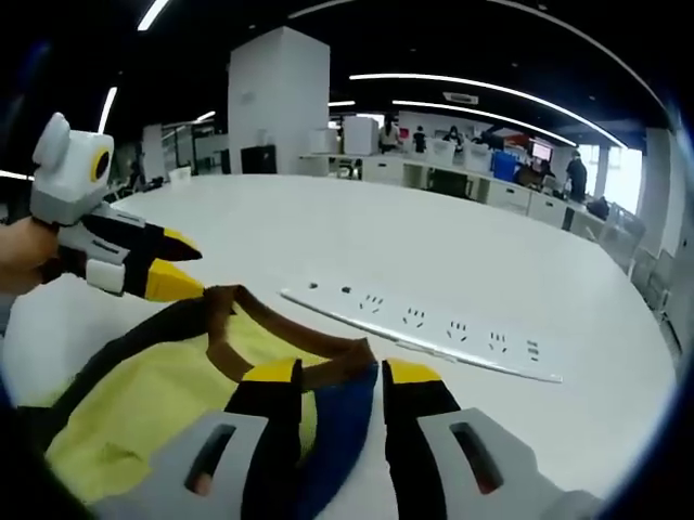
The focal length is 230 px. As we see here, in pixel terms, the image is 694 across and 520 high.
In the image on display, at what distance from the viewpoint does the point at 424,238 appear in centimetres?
35.1

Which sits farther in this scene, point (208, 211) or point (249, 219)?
point (208, 211)

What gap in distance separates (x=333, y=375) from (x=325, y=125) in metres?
3.410

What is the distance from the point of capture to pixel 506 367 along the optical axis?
0.448 feet

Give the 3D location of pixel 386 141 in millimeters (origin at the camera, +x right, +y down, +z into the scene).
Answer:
(803, -2196, 3775)

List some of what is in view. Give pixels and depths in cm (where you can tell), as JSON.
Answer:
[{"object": "table", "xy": [455, 255], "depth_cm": 30.5}, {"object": "power strip", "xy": [434, 325], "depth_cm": 18.7}, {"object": "brown band", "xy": [234, 352]}, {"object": "garment", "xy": [142, 395]}]

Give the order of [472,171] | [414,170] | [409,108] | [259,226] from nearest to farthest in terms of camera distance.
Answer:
[259,226] < [472,171] < [414,170] < [409,108]

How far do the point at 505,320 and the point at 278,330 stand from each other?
0.218 m

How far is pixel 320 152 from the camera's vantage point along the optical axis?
2.245 metres

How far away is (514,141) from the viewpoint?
184.04 inches

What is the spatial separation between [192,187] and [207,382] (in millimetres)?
1012

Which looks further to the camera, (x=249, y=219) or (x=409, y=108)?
(x=409, y=108)

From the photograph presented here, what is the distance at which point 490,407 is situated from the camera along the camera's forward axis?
110 millimetres

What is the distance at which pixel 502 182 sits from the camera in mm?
1475

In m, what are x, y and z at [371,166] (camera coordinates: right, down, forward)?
(0.259, -0.861, 1.964)

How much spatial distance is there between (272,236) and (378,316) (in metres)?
0.225

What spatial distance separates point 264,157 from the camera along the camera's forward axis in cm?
223.4

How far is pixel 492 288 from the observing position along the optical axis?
0.759 ft
